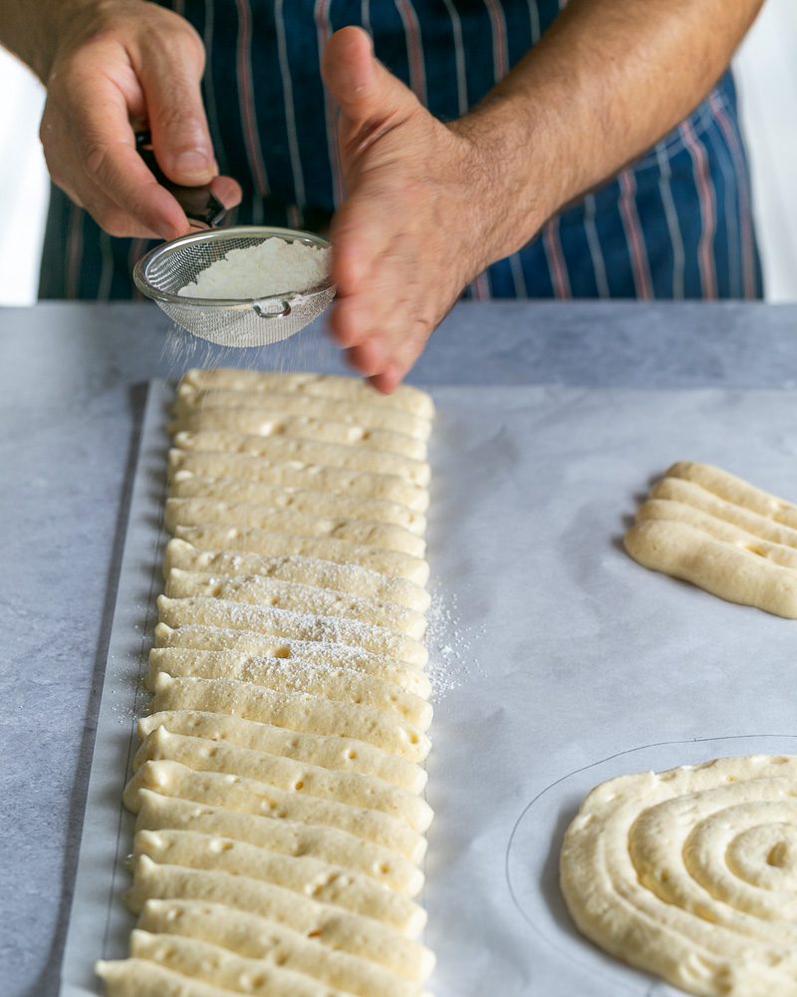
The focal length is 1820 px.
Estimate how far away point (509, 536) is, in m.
0.796
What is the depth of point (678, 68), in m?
0.848
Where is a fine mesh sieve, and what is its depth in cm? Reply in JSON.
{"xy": [228, 311], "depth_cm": 69.1}
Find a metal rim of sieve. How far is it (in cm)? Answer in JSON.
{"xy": [228, 303], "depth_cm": 68.5}
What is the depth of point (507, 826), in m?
0.663
